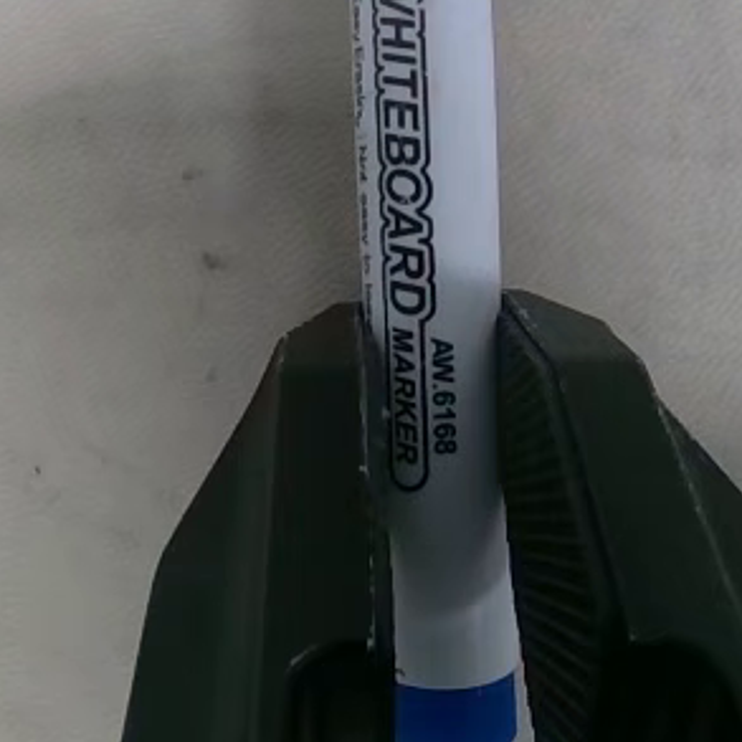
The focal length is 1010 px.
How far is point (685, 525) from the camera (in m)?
0.065
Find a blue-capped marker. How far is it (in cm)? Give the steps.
Location: (426, 89)
Edge pixels: (359, 200), (498, 194)
Size in the image = sqrt((498 - 359)^2 + (200 - 194)^2) = 139 px
Physical size: about 1.3 cm
Depth = focal length * physical size / size in the image = 1010 * 1.3 / 139 = 9.4 cm
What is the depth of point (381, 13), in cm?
8.9
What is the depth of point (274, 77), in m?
0.103
